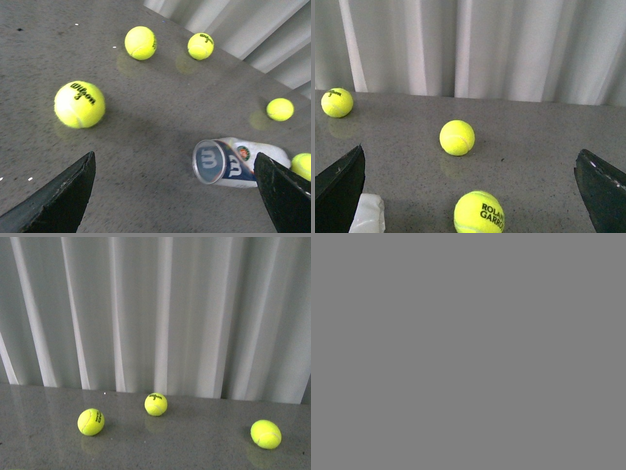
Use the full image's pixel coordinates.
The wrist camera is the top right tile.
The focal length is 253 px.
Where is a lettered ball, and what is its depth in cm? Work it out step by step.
Pixel: (478, 217)
Edges: (454, 218), (504, 218)
Span in pixels = 504 - 454 = 50 px
Physical span ≈ 6.7 cm
Distance from the camera = focal length * physical span / span in pixels = 253 * 6.7 / 50 = 33.9 cm
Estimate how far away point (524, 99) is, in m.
0.70
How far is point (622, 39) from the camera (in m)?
0.58
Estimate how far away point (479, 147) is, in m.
0.52
